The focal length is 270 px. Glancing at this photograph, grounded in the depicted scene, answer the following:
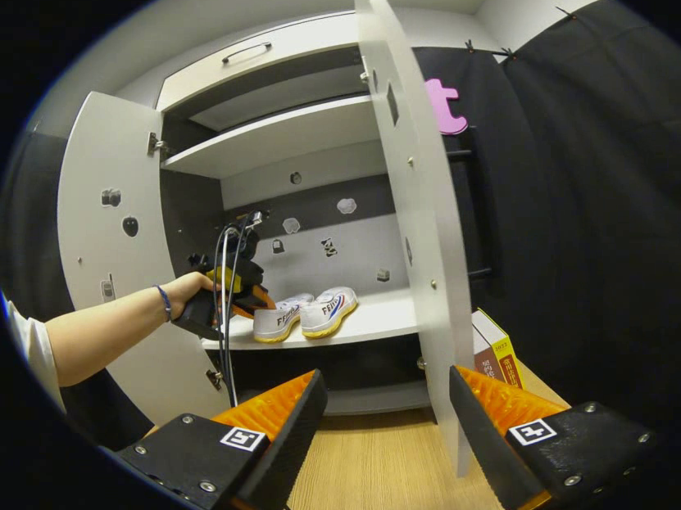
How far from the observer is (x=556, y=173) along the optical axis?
24.59 inches

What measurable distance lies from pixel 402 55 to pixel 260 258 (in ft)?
2.316

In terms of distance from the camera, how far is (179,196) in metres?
0.530

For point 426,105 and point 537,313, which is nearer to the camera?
point 426,105

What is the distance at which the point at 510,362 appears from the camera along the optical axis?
0.390 meters

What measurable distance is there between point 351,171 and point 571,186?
0.739 m

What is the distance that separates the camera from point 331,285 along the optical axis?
0.733 metres

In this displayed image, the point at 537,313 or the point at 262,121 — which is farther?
the point at 537,313

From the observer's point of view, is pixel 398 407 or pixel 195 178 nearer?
pixel 398 407

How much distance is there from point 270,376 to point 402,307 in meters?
0.439

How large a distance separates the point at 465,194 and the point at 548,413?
2.580 feet

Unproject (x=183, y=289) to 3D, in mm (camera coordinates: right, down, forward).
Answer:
(-237, 58, 336)

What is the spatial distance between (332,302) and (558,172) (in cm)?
88.0

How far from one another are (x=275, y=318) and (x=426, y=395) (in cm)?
35.2

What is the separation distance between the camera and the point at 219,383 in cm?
49.3

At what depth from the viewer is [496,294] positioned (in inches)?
29.32

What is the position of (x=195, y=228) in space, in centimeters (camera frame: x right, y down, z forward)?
(-37.6, -7.2, 59.0)

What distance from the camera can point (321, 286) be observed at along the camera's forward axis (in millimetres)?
737

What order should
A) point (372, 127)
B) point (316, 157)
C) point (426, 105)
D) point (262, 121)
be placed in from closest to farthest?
point (426, 105), point (262, 121), point (372, 127), point (316, 157)

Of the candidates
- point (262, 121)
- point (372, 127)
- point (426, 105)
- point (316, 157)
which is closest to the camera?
point (426, 105)

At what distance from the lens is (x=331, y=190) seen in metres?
0.695

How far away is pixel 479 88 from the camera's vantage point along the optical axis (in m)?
0.672

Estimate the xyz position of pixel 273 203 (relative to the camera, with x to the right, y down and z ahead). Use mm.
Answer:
(-197, -166, 721)
